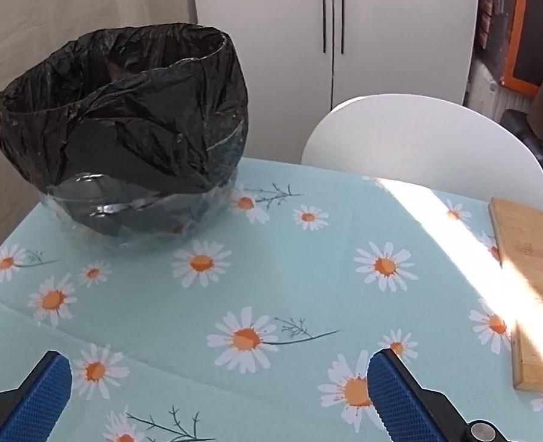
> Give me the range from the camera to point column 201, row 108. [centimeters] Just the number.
29.2
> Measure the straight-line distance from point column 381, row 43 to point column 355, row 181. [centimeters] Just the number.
93.0
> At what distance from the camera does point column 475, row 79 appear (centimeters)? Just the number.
109.6
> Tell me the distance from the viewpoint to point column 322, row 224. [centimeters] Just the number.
40.4
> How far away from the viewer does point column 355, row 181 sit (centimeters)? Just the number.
46.2
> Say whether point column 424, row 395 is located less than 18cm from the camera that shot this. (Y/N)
Y.
